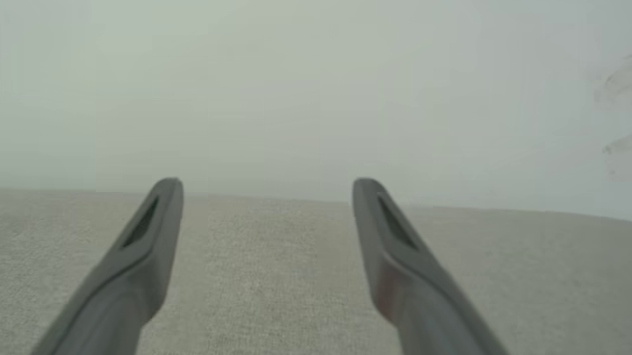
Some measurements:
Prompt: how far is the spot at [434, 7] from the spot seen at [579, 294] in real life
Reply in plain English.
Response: approx 37.7 centimetres

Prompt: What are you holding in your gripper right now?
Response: I'm not holding anything; the space between my two fingers is empty.

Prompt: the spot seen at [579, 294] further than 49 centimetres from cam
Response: no

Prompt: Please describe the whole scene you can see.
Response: My two grey gripper fingers reach in from the bottom of the view, spread apart with nothing between them. Beyond them is a plain, greyish textured surface, and behind that is a pale, blank background with a few faint dark smudges at the right edge.

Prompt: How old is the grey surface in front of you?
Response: I can't tell how old it is from this photo.

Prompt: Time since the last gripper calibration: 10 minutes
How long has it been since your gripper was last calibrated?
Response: 10 minutes.

